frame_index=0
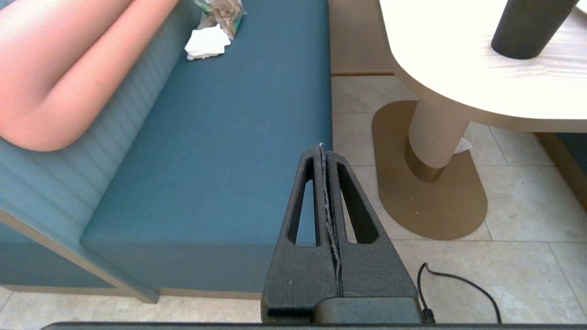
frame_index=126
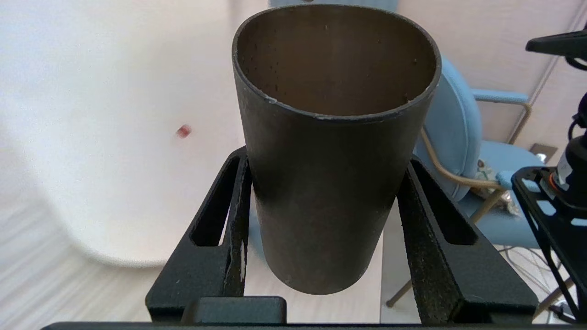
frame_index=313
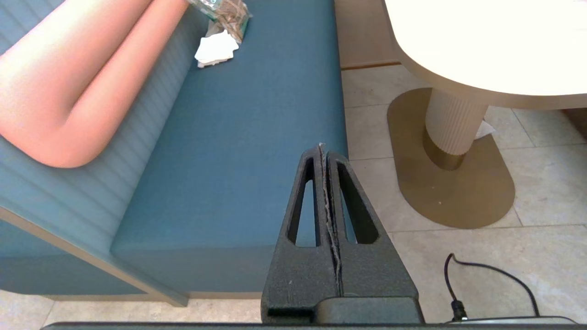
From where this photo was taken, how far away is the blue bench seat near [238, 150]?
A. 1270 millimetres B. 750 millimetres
B
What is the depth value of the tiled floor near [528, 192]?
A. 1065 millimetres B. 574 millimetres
A
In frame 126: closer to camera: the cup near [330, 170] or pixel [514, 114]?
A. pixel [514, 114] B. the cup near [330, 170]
B
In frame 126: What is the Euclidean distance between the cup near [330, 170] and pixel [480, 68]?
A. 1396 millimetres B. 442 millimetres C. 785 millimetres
A
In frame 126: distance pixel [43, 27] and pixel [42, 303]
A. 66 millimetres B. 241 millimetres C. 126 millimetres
B
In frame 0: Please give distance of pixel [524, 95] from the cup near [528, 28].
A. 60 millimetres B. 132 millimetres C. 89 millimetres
C
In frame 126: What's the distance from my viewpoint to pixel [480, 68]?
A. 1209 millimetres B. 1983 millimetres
A
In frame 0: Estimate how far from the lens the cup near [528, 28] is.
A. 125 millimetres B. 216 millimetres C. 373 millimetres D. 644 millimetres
C
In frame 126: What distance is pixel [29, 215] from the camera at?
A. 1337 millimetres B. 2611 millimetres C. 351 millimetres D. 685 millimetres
C
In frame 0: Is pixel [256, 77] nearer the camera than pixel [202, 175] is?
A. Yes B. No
B
